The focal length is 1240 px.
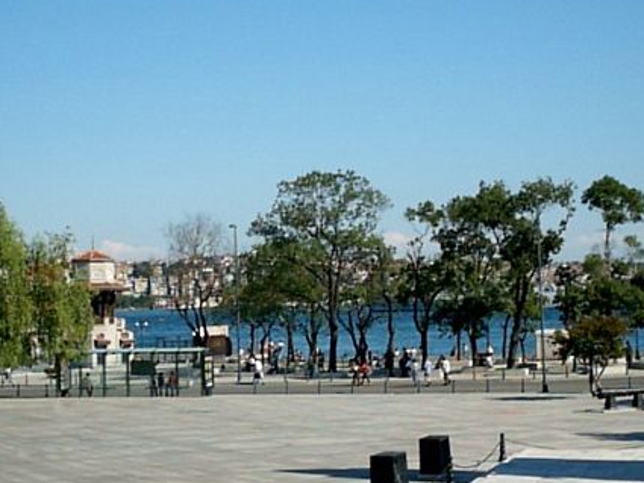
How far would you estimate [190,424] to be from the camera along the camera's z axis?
39.5 meters

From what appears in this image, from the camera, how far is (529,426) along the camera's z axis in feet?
117

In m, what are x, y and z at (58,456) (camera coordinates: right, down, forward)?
(-6.69, 5.47, 31.39)

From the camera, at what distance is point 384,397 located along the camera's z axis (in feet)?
164

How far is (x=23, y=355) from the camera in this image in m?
53.5

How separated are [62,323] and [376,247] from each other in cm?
2260

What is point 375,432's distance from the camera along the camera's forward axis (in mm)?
35548

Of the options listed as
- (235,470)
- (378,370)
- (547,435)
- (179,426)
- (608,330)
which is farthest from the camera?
(378,370)

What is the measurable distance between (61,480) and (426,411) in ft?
61.1

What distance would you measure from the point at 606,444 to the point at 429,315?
163 ft

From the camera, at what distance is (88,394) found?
181 feet

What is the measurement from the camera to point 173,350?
185ft

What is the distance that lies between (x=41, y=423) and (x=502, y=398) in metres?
17.4

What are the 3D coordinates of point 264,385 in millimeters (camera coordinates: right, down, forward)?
(-2832, 7090, 60795)

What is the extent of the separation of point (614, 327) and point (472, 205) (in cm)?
2009

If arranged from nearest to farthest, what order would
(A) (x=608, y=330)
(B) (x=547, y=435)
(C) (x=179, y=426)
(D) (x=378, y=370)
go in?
1. (B) (x=547, y=435)
2. (C) (x=179, y=426)
3. (A) (x=608, y=330)
4. (D) (x=378, y=370)

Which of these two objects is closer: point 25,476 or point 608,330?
point 25,476

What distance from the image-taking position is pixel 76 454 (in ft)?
104

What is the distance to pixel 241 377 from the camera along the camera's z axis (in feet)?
223

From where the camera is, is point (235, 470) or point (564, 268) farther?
point (564, 268)

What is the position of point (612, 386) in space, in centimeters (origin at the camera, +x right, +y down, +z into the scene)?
(1281, 641, 5419)

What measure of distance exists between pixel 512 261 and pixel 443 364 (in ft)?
35.9

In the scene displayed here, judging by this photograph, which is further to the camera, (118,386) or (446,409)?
(118,386)
